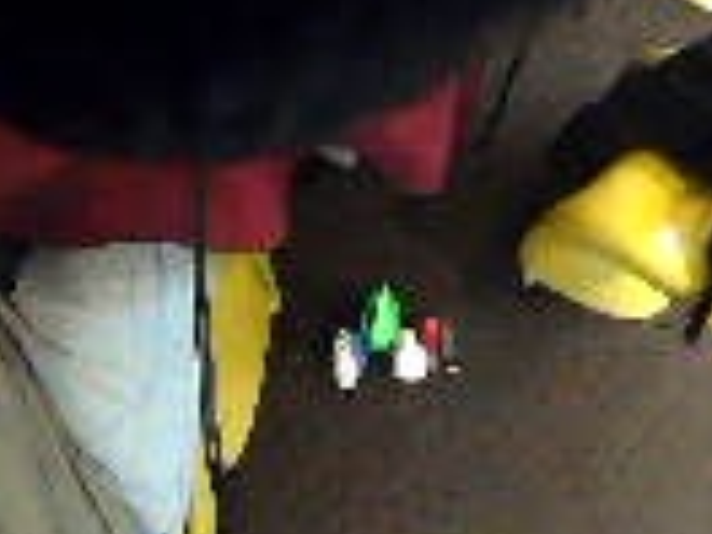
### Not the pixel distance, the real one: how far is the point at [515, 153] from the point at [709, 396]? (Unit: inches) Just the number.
37.6

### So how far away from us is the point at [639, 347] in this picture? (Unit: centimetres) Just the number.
91.6

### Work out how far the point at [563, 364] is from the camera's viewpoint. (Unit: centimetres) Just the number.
93.5

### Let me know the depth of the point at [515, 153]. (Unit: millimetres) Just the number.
1027

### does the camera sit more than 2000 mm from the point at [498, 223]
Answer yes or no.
No.

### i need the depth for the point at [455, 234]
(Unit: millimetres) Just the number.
1009

